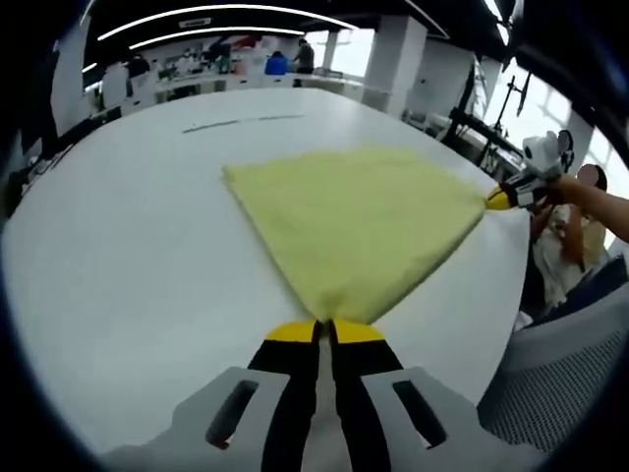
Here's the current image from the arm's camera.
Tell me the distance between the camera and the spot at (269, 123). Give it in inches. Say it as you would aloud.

Fifteen inches.

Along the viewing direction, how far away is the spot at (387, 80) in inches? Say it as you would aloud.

One hundred nineteen inches.

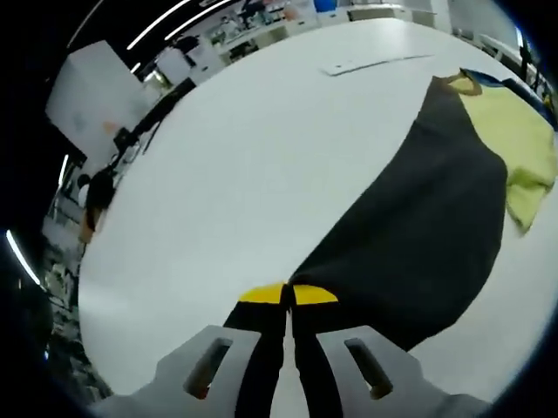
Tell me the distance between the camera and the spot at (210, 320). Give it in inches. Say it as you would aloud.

Six inches.

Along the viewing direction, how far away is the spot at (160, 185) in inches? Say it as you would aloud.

Twelve inches.

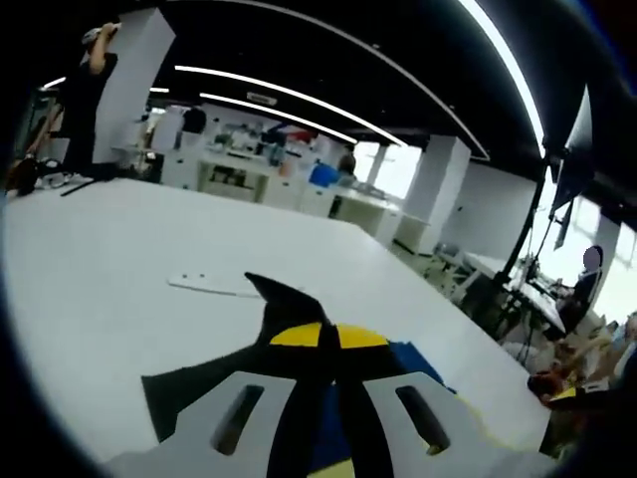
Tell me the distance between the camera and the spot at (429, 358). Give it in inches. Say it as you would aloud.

Twelve inches.

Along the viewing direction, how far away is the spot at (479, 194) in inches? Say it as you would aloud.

One hundred forty-two inches.

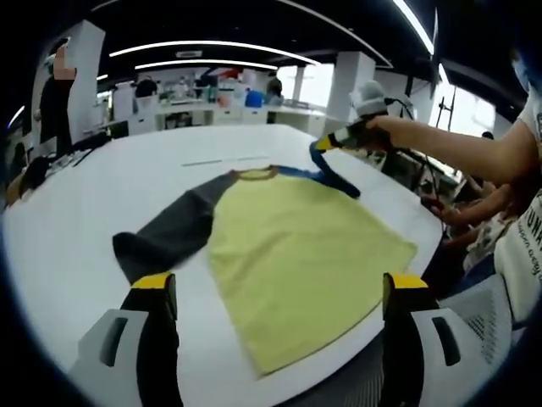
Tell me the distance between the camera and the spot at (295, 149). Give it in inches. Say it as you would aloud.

Twenty-nine inches.

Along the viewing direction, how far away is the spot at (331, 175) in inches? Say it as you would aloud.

Eighteen inches.

